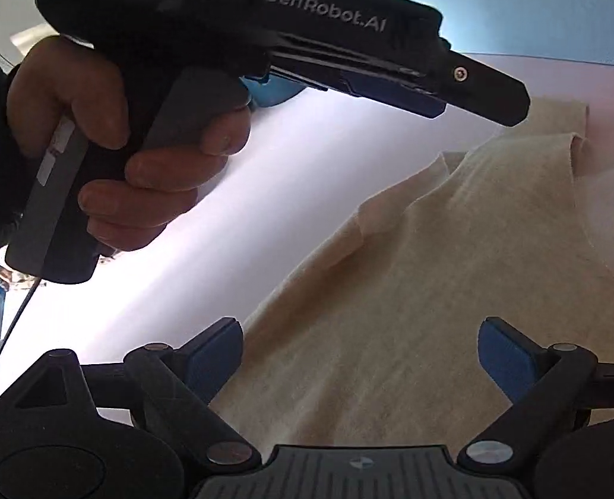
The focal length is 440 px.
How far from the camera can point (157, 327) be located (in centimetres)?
29.4

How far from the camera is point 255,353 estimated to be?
9.14 inches

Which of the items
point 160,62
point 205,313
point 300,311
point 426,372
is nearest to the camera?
point 160,62

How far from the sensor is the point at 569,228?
0.601 feet

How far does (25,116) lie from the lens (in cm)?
14.3

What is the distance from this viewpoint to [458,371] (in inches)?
6.77

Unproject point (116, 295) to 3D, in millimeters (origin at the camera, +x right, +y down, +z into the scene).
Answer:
(-160, 40, 348)

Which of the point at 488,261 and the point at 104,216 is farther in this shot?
the point at 488,261

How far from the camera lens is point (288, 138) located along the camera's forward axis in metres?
0.37

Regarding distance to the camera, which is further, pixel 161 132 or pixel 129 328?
pixel 129 328

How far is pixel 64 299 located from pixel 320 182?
286 mm

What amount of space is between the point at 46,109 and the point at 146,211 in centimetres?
5.7

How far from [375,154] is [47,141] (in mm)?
207

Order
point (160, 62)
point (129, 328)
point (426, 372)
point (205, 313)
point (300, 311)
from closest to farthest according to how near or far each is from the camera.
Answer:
point (160, 62)
point (426, 372)
point (300, 311)
point (205, 313)
point (129, 328)

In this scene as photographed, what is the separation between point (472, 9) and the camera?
27.9cm

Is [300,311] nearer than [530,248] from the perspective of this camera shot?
No

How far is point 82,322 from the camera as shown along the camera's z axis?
35.1 cm

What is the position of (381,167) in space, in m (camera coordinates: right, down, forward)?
(0.048, -0.053, 0.282)

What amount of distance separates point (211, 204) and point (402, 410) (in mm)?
244

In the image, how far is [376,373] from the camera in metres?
0.19

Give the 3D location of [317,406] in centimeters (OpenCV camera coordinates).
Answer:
(0.4, 7.1, 19.4)

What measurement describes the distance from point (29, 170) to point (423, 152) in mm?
225

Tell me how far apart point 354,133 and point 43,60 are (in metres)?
0.24
